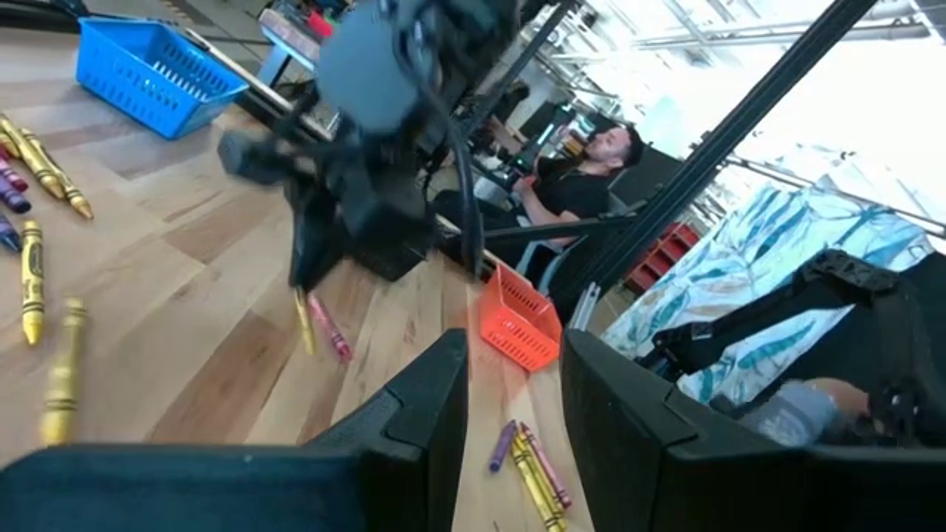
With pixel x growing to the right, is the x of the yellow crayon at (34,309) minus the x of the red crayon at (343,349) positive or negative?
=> negative
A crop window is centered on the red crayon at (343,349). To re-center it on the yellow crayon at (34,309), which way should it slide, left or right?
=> left
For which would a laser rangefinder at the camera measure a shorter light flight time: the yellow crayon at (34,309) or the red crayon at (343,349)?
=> the yellow crayon
